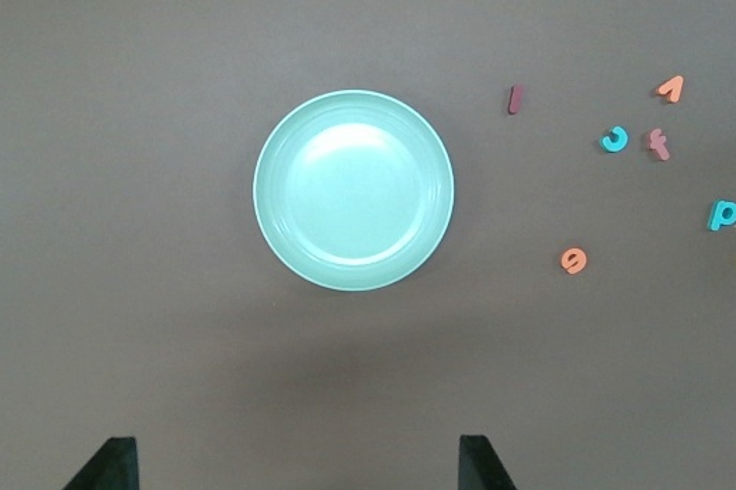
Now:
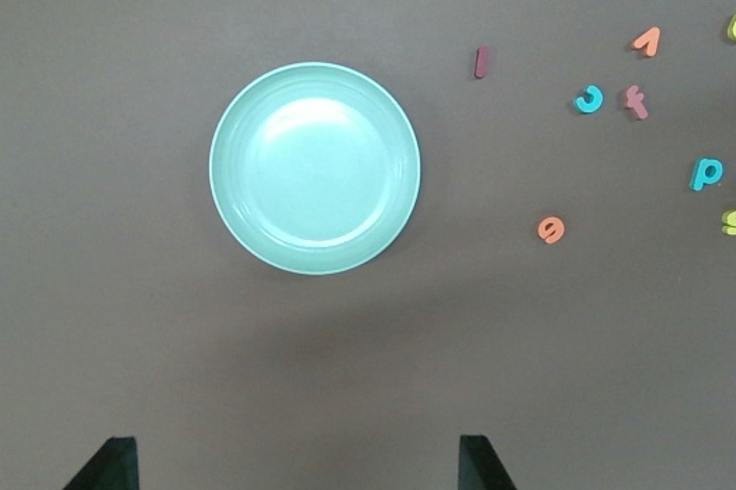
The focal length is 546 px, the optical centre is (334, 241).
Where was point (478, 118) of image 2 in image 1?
[509, 151]
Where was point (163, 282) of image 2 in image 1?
[199, 291]
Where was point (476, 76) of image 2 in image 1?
[509, 112]
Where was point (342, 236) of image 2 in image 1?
[374, 256]
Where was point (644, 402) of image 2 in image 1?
[656, 433]
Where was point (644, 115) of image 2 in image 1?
[665, 157]
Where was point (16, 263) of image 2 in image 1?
[58, 264]
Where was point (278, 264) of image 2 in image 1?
[313, 279]
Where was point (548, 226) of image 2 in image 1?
[571, 257]
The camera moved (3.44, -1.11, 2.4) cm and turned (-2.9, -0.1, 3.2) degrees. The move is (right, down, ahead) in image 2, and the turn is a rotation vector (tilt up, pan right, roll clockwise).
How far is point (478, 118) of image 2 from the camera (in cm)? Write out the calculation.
Same point in image 1: (509, 151)
Lens distortion: small
Corrected for the turn = (509, 151) rotated by (2.9, 0.1, -3.2) degrees = (506, 112)
Disparity in x = 506 − 478 = 28 px
Pixels from centre = 506 − 334 = 172 px
Depth = (focal length × move right − pixels from centre × move ahead) ÷ disparity = (546 × 3.44 − 172 × 2.4) ÷ 28 = (1878.24 − 412.8) ÷ 28 = 1465.44 ÷ 28 = 52.3 cm
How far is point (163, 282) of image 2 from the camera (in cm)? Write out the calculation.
Same point in image 1: (199, 291)
Lens distortion: small
Corrected for the turn = (199, 291) rotated by (2.9, 0.1, -3.2) degrees = (203, 271)
Disparity in x = 203 − 163 = 40 px
Pixels from centre = 203 − 334 = -131 px
Depth = (focal length × move right − pixels from centre × move ahead) ÷ disparity = (546 × 3.44 − (-131) × 2.4) ÷ 40 = (1878.24 − (-314.4)) ÷ 40 = 2192.64 ÷ 40 = 54.8 cm
